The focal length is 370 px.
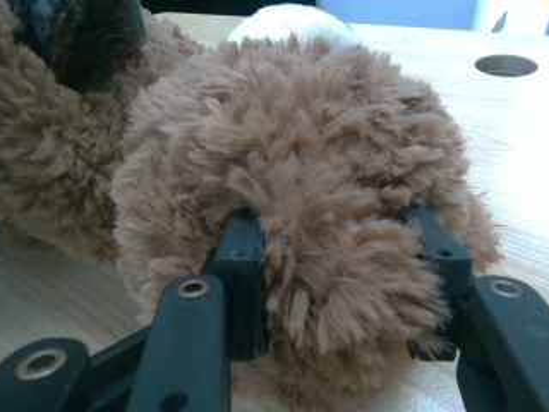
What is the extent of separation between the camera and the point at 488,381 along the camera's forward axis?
64 millimetres

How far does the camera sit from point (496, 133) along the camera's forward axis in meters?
0.24

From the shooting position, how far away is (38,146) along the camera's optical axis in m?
0.15

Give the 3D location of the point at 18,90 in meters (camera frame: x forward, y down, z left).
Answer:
(0.141, -0.042, 0.094)

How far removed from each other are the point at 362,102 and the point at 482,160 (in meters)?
0.18

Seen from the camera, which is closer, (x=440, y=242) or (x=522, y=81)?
(x=440, y=242)

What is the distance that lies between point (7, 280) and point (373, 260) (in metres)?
0.21

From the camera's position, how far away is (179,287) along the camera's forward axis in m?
0.07

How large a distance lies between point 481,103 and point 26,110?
0.945 ft

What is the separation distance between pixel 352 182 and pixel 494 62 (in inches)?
13.17

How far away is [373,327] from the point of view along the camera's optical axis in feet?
0.23

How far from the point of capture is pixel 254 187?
0.08 metres

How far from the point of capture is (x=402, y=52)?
0.37 meters

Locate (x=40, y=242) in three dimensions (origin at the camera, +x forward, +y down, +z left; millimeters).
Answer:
(226, 22, 137)

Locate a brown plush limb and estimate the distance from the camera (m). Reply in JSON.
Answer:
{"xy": [335, 258], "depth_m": 0.072}

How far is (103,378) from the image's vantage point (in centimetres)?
6.2

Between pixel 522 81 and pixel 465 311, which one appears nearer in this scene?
pixel 465 311

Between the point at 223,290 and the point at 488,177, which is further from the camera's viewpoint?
the point at 488,177
